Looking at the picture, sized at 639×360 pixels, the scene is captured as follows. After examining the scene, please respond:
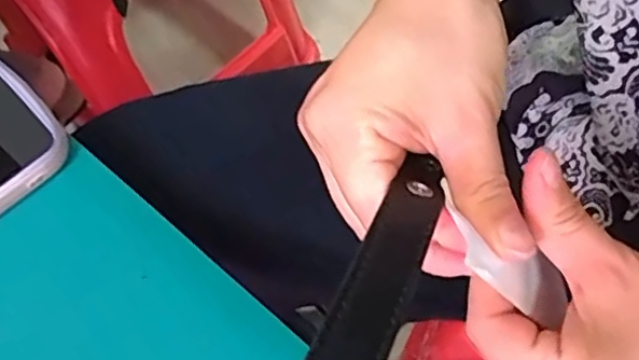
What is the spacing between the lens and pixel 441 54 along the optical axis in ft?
0.732

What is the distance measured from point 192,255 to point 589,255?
6.79 inches

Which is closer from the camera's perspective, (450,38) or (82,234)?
(450,38)

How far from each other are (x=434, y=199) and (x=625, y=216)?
166 millimetres

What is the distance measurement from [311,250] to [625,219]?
0.223 metres

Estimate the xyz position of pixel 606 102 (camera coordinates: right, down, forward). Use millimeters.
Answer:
(117, -31, 270)

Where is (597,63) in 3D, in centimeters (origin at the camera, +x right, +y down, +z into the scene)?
(10.9, -4.6, 26.0)

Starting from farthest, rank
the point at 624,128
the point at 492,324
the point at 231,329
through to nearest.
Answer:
the point at 231,329 > the point at 624,128 > the point at 492,324

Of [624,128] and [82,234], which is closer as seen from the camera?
[624,128]

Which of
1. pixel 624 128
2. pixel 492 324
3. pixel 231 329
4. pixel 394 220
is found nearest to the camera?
pixel 394 220

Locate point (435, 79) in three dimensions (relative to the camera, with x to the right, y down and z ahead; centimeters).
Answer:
(3.9, -3.3, 22.3)

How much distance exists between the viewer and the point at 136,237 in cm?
31.4

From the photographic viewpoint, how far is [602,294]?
21.6cm

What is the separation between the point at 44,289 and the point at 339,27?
105.3 centimetres

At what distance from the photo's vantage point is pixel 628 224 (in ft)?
1.103

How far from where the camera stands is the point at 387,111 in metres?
0.222

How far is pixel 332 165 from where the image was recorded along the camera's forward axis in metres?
0.231

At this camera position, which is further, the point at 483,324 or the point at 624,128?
the point at 624,128

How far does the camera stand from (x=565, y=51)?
0.395m

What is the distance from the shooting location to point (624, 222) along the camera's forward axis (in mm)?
339

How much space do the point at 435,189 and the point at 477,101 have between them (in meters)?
0.032

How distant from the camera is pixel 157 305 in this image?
299 mm

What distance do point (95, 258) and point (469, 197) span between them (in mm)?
175
